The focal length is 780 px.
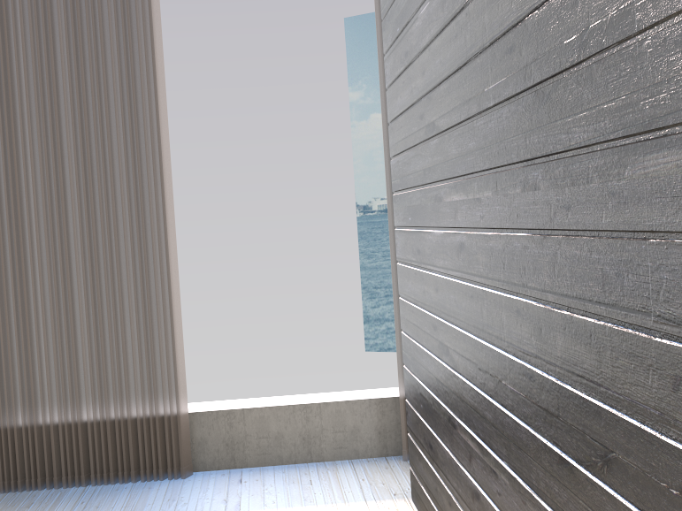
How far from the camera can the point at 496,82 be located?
158cm

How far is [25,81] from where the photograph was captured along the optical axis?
10.4 ft

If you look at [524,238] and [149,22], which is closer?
[524,238]

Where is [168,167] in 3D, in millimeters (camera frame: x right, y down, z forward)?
(-730, -372, 3278)

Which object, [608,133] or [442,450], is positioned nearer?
[608,133]

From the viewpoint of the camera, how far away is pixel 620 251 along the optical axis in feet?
3.62

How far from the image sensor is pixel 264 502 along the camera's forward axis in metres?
2.98

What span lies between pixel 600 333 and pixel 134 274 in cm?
241

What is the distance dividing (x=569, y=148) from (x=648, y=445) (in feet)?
1.51

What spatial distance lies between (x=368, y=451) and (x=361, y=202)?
31.2 metres

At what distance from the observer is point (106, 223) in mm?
3233

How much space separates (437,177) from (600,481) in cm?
108

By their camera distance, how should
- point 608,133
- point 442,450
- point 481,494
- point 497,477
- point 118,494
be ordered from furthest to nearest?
point 118,494 → point 442,450 → point 481,494 → point 497,477 → point 608,133

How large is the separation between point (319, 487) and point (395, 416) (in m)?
0.52

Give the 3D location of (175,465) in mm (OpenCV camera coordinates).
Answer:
(-699, 887, 3298)

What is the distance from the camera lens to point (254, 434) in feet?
11.2

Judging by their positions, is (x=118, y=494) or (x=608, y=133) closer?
(x=608, y=133)

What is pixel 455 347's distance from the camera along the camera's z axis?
2086mm

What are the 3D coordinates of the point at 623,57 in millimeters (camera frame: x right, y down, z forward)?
(371, -262, 1051)

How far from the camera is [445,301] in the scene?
217cm

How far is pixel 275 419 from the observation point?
342cm

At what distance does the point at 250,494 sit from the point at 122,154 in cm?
148

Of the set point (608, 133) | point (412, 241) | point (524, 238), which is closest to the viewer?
point (608, 133)
